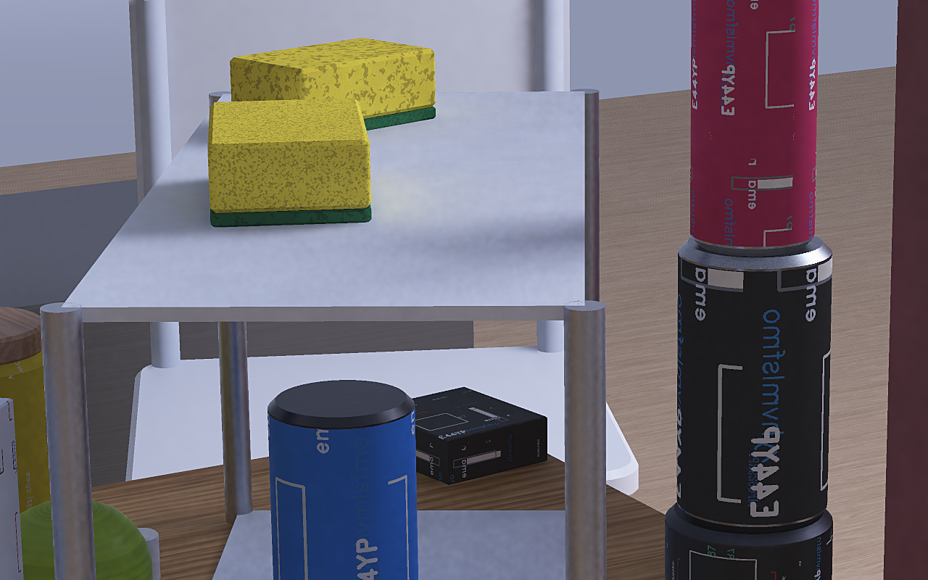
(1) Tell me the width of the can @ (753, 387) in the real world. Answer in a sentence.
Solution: I'd say 6.5 cm.
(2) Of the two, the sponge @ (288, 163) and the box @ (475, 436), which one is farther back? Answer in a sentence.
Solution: The box is the farther one.
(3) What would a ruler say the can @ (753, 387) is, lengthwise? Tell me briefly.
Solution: Best guess, 12.1 cm.
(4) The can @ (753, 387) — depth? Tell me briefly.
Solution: Around 112.2 cm.
